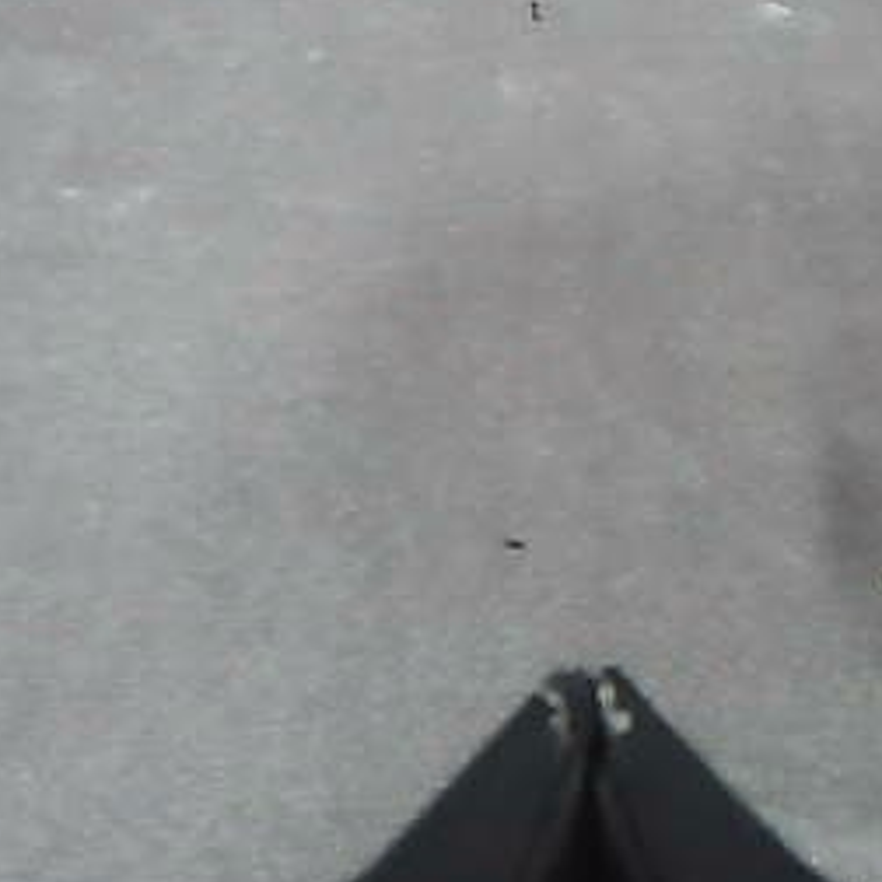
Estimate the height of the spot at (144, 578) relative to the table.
0 mm
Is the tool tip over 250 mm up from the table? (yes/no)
no
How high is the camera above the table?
209 mm
